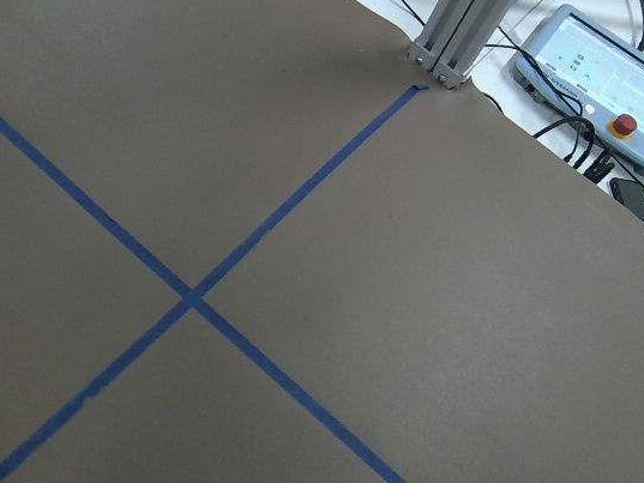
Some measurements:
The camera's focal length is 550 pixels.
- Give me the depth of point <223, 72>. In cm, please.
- 55.6cm, roughly.
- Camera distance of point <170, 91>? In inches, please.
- 20.8in, roughly.
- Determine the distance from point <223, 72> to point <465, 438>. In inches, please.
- 15.9in or so.
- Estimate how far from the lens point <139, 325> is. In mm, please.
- Close to 412mm.
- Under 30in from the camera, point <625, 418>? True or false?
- true
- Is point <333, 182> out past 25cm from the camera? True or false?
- true
